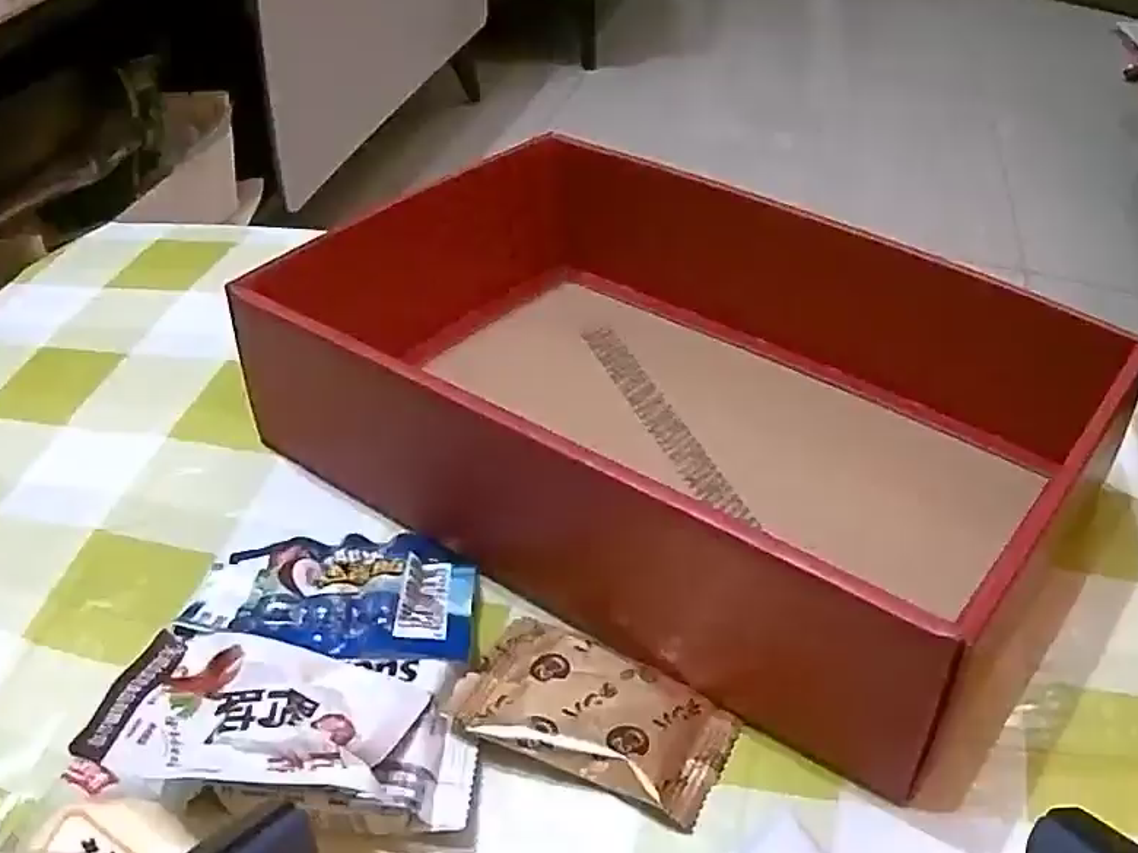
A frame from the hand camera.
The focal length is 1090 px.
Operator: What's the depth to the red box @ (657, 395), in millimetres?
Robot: It's 432mm away.
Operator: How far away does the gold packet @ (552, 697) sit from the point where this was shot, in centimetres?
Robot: It's roughly 30.9cm from the lens.
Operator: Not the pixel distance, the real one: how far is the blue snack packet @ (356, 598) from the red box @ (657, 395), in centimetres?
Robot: Approximately 16.0cm.
